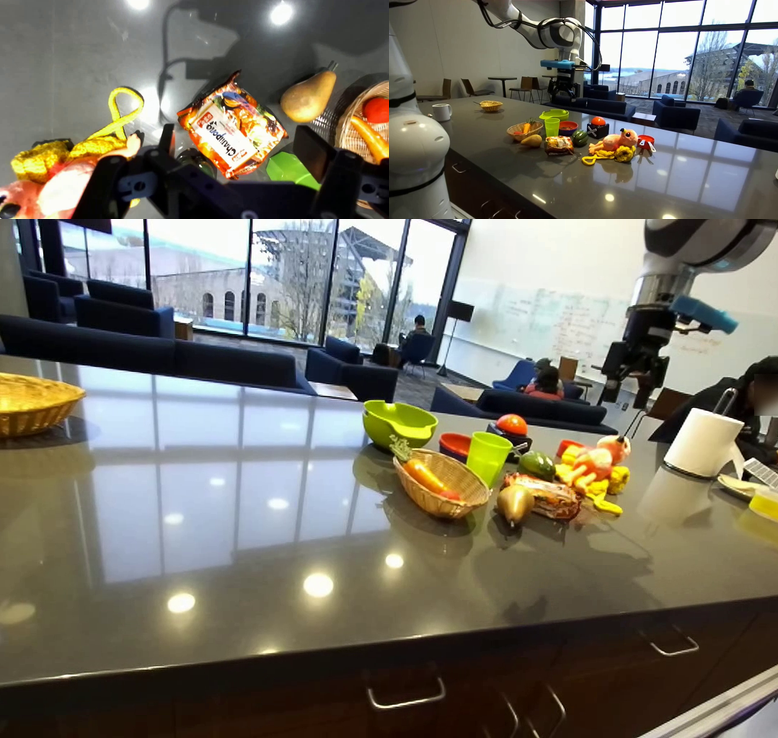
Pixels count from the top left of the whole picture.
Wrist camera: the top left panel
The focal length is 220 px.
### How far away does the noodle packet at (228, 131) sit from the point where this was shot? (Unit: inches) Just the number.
14.8

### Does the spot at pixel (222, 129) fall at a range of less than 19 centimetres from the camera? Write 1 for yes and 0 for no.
0

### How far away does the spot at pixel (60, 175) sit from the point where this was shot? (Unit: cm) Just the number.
32.3

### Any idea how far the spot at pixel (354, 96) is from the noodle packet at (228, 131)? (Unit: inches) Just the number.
9.9

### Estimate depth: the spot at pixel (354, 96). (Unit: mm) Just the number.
417

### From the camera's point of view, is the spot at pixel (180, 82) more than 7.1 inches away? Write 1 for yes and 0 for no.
1

